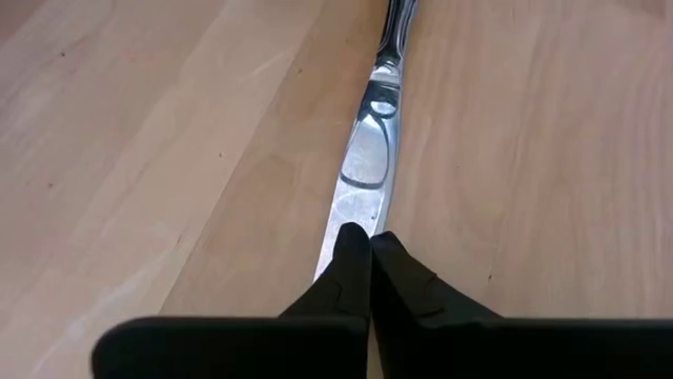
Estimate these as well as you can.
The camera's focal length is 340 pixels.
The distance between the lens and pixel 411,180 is 10.8 centimetres.
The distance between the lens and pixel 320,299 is 6.5 centimetres.
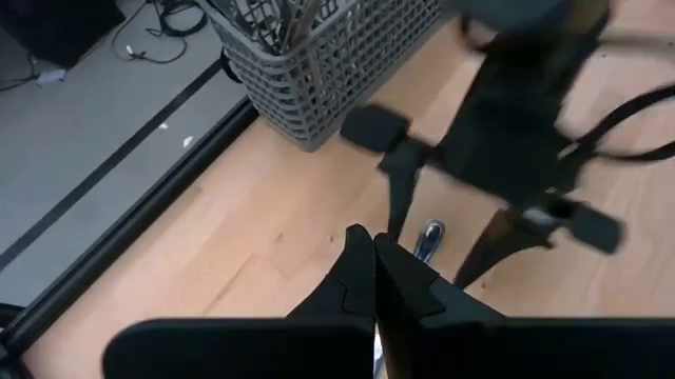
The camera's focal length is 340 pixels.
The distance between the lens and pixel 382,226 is 32.9 centimetres.
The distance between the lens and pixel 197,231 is 35.4 centimetres.
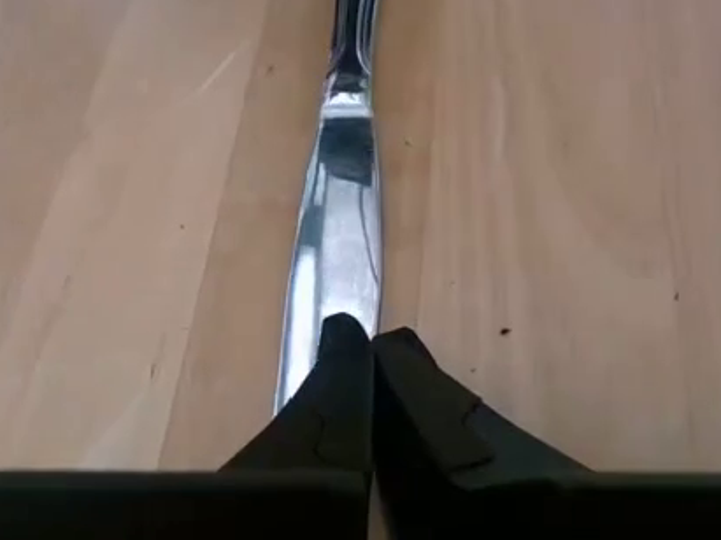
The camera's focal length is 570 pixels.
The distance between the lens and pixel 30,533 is 3.5 centimetres.
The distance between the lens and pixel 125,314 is 12.6 centimetres.
